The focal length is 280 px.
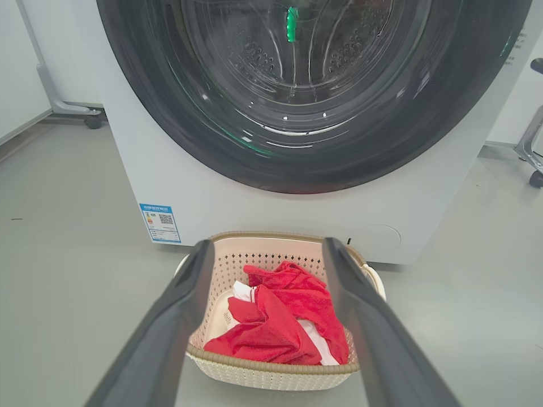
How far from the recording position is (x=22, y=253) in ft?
1.69

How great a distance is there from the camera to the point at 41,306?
0.45 meters

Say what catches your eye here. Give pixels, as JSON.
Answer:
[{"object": "washing machine door", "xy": [309, 85]}]

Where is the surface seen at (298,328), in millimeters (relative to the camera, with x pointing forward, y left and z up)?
(384, -37, -171)

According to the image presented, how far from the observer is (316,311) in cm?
44.0

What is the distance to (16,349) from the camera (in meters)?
0.40

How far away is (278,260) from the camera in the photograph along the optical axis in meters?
0.46

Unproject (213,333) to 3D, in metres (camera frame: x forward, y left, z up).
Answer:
(0.423, 0.088, -0.198)

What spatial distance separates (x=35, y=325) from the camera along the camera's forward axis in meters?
0.43

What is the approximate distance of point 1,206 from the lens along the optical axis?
58.4 cm

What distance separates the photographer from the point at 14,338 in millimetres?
406

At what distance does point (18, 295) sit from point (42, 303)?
0.158ft
